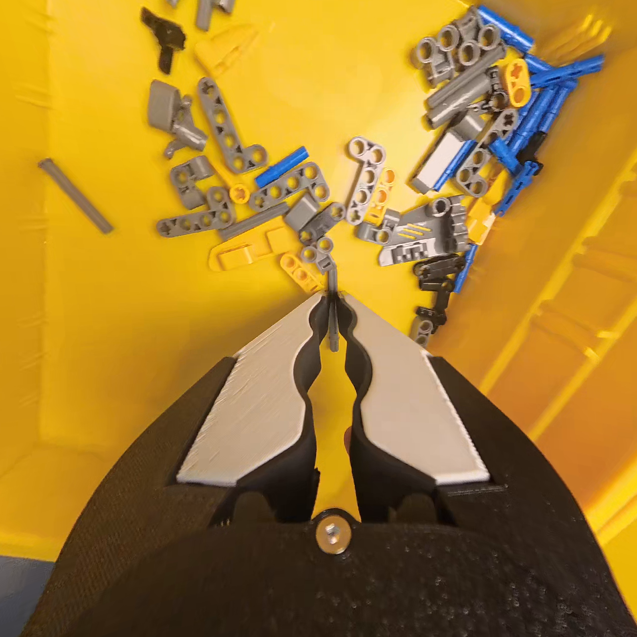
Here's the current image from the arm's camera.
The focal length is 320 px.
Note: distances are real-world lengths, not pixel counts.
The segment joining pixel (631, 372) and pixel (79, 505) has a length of 0.24 meters.
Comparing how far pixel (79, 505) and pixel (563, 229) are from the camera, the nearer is pixel (563, 229).
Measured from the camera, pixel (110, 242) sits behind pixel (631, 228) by 0.06 meters.
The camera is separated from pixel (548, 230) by 0.11 meters.
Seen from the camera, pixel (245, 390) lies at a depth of 0.08 meters.
